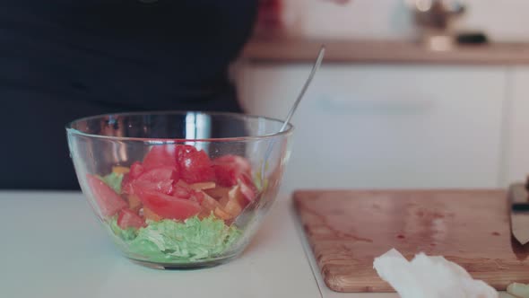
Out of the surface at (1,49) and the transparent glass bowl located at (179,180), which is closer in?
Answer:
The transparent glass bowl located at (179,180)
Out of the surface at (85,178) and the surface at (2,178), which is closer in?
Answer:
The surface at (85,178)
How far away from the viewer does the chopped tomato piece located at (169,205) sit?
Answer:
0.933 m
